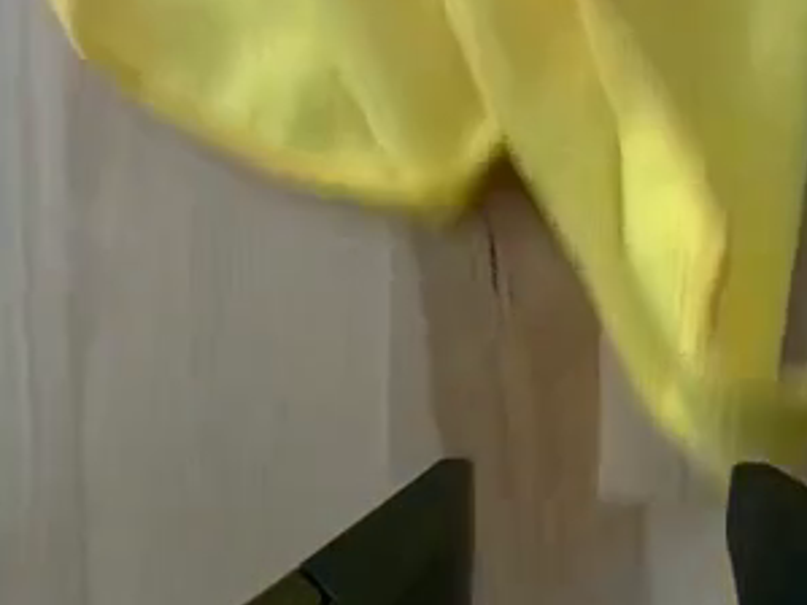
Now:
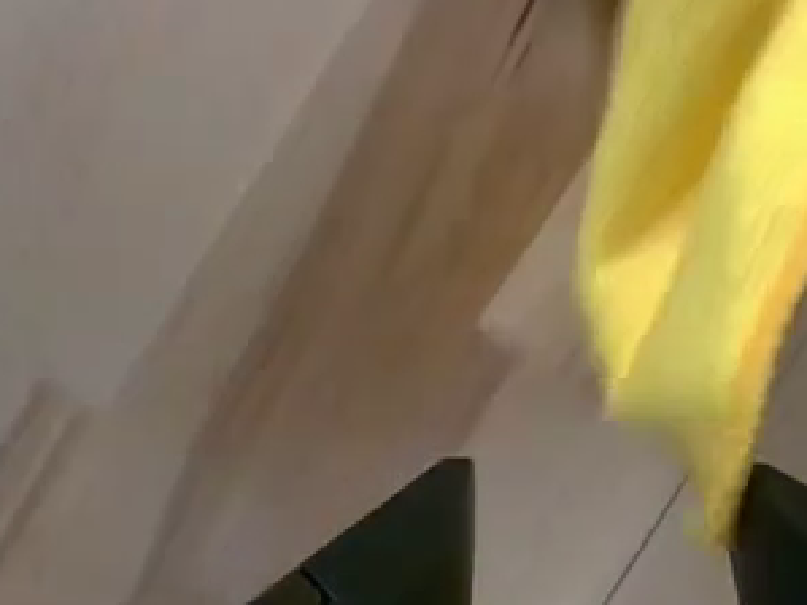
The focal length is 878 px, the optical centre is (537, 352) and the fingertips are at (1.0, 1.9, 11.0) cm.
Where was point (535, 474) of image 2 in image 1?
[700, 584]
